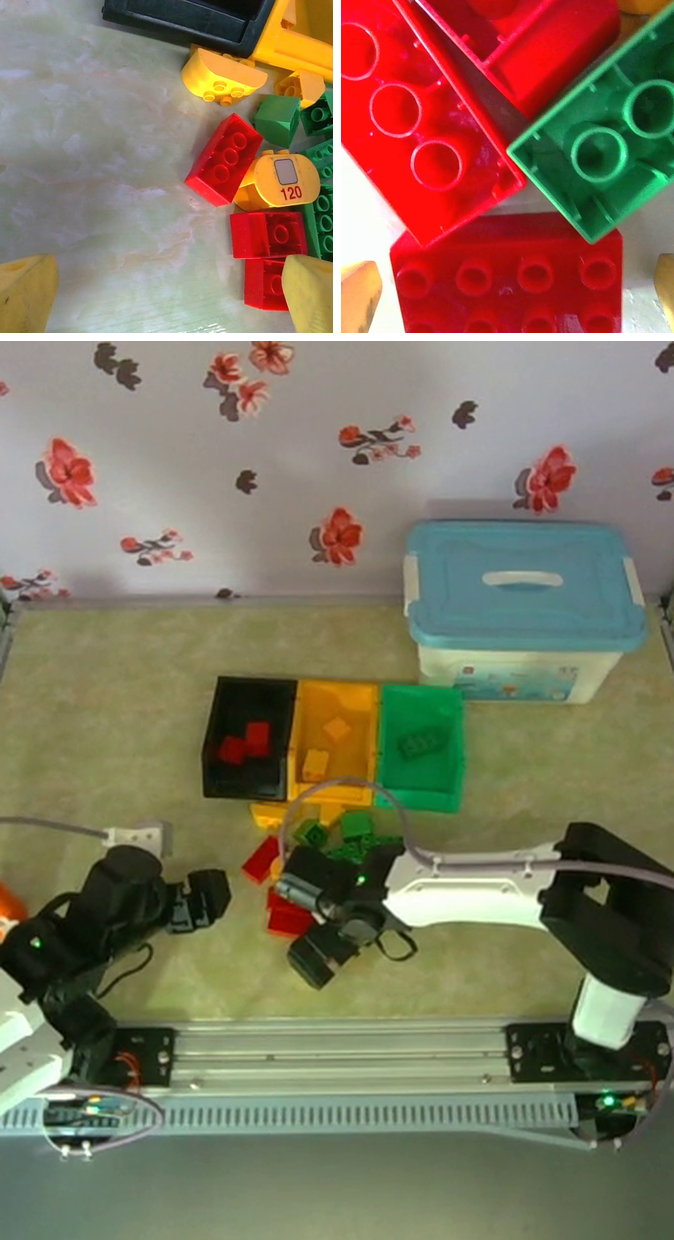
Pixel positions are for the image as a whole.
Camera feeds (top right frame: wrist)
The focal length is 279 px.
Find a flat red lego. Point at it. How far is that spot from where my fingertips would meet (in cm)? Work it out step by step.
Where the fingertips would meet: at (516, 271), depth ≈ 9.3 cm
Flat red lego: at (508, 287), depth ≈ 8.0 cm
Forward = object depth - fingertip depth = 8.0 - 9.3 = -1.3 cm
Right of the fingertips ≈ -0.3 cm
Down from the fingertips ≈ 0.0 cm
Distance = √(forward² + right² + down²) = √((-1.3)² + (-0.3)² + 0.0²) = 1.3 cm
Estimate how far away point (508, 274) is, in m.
0.08
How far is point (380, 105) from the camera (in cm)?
6.6
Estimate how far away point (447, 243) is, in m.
0.08
